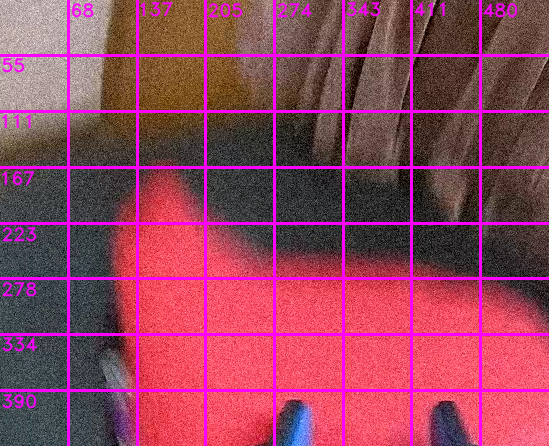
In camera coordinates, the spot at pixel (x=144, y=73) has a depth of 891 millimetres.
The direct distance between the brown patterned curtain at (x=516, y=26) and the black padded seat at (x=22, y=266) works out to 455 millimetres.
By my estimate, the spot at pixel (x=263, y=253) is 337 millimetres from the camera.
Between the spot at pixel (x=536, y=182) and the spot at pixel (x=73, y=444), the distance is 445 millimetres.
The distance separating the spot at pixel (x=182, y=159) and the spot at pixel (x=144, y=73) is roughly 580 millimetres.
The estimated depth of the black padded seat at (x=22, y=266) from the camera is 284 millimetres.
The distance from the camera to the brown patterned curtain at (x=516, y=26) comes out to 310 millimetres.
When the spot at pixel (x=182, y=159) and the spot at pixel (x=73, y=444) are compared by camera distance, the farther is the spot at pixel (x=182, y=159).
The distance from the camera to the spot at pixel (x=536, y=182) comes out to 365 millimetres.
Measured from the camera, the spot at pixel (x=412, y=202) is 442 millimetres away.
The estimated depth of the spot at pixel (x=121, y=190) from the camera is 374 millimetres.
